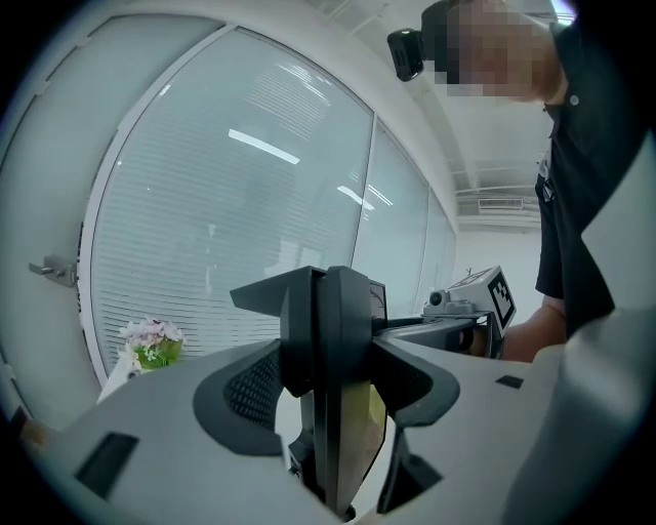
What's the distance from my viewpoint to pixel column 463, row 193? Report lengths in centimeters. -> 241.0 centimeters.
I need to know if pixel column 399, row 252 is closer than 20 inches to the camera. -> No.
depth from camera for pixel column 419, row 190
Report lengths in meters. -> 1.335 meters.
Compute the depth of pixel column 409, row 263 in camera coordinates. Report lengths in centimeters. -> 128.1 centimeters.
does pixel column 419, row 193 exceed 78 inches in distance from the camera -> No.
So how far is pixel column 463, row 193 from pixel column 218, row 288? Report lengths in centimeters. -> 401.9 centimeters.
